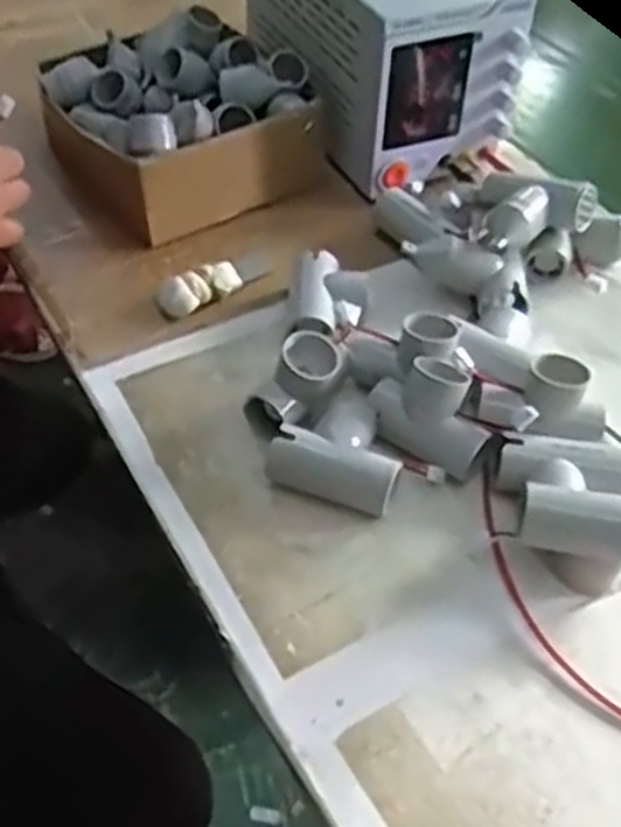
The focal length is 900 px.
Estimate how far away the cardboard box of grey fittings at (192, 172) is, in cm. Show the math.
Edge pixels: (40, 101), (323, 176)
True size ≈ 24.2 cm
Size in the image = sqrt((323 - 40)^2 + (176 - 101)^2) = 293 px
Depth = focal length * true size / size in the image = 900 * 24.2 / 293 = 74.3 cm
